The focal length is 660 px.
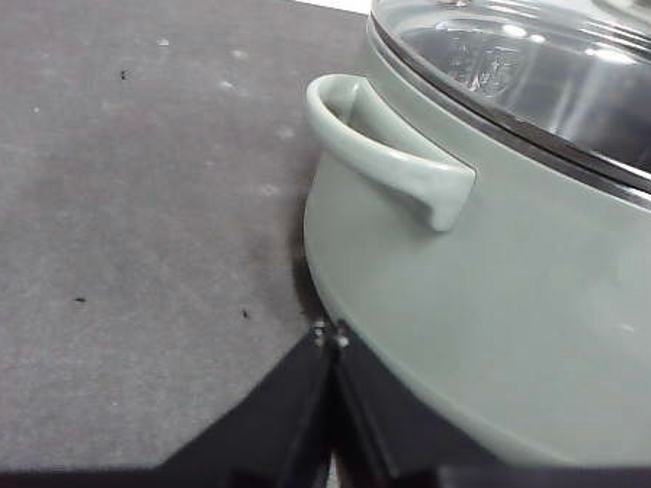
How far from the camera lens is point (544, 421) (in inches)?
9.25

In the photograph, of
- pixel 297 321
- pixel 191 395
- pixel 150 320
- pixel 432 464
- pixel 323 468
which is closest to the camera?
pixel 432 464

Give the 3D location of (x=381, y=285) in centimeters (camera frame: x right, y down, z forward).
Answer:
(2.2, 1.6, 25.6)

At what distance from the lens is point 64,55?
1.592 feet

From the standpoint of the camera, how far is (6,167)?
1.175ft

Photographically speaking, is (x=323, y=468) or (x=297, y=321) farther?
(x=297, y=321)

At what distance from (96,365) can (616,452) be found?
0.198m

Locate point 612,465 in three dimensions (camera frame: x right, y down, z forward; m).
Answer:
(0.102, 0.078, 0.239)

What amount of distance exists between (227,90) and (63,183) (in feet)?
0.595

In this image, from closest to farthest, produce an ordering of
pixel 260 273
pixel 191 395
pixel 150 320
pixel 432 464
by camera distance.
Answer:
pixel 432 464, pixel 191 395, pixel 150 320, pixel 260 273

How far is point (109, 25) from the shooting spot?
0.557 metres

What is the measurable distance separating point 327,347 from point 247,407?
2.5cm

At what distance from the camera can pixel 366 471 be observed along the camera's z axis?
0.289 feet

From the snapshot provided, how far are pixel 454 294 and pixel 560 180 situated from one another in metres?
0.057

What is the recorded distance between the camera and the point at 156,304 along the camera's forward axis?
303 mm

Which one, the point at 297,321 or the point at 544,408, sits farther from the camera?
the point at 297,321

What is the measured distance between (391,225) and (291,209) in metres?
0.155

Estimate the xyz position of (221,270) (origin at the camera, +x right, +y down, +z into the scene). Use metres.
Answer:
(-0.052, 0.013, 0.332)

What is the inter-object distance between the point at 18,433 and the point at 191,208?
0.161m

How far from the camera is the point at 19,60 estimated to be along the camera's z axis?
464mm

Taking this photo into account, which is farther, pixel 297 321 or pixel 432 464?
pixel 297 321

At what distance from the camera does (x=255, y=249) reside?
352 mm

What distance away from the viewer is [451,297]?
23.3 centimetres
